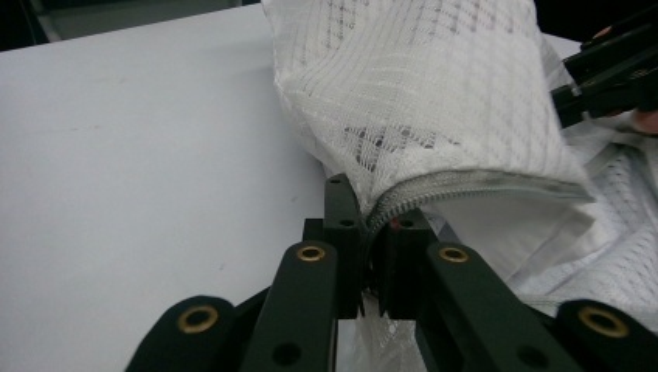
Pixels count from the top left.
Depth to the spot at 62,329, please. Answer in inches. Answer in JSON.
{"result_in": 5.1}
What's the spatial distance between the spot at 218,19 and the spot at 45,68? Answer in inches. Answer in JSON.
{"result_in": 7.2}
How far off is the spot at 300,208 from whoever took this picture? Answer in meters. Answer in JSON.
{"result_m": 0.178}
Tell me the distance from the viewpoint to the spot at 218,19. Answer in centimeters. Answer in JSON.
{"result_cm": 39.5}
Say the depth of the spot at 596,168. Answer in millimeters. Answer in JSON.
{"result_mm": 203}
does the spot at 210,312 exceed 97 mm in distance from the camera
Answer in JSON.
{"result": false}
